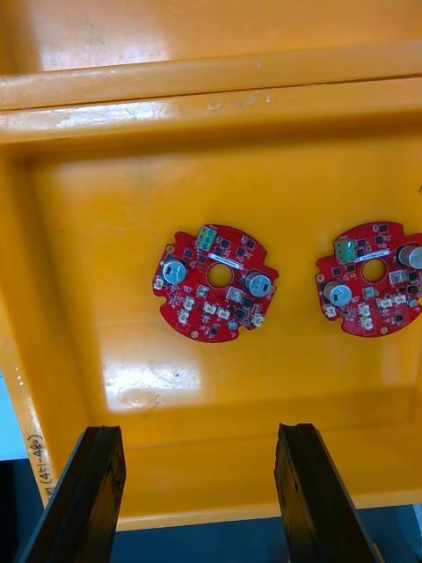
the round red circuit board at pixel (184, 270) physical width ... 4 inches
